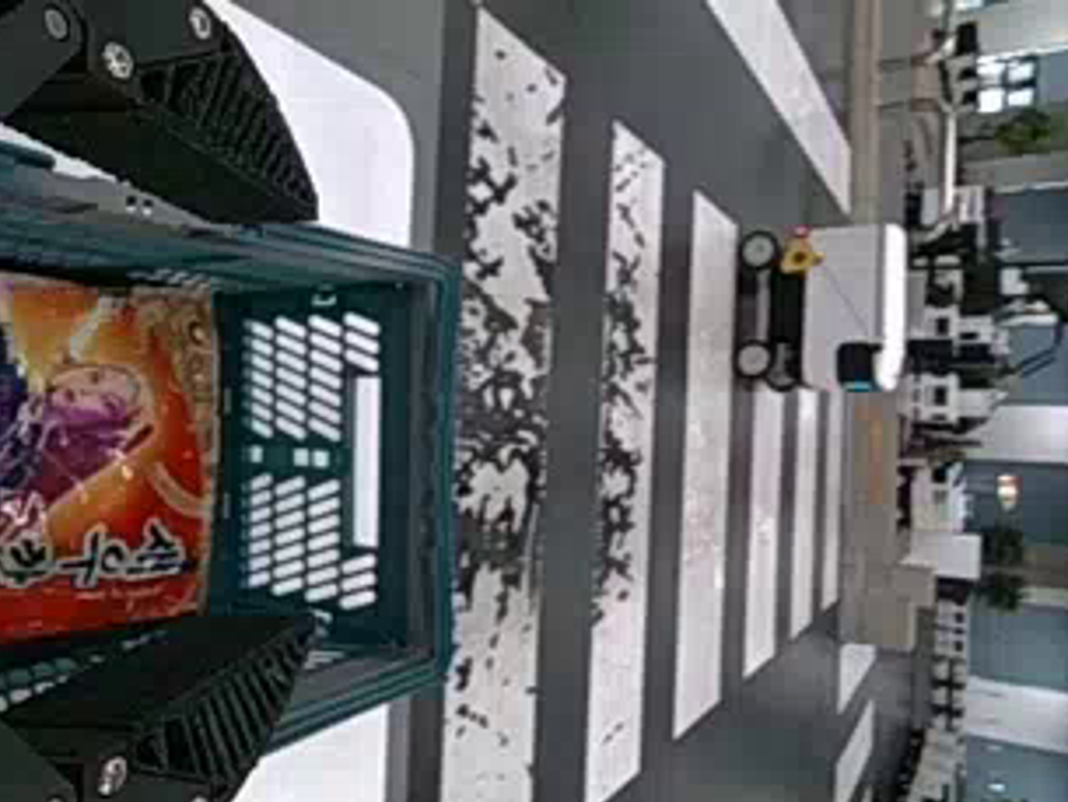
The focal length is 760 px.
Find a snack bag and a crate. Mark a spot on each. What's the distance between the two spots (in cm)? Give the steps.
Snack bag: pixel (85, 376), depth ~ 32.9 cm
Crate: pixel (337, 306), depth ~ 39.8 cm
Offset in the image plane ~ 9.7 cm
Depth offset = 39.8 - 32.9 = 6.9 cm
Distance = sqrt(offset in the image plane**2 + depth offset**2) = sqrt(9.7**2 + 6.9**2) = 11.9 cm
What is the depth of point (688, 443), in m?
3.12
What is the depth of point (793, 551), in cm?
467.1
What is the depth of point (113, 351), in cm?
34.0
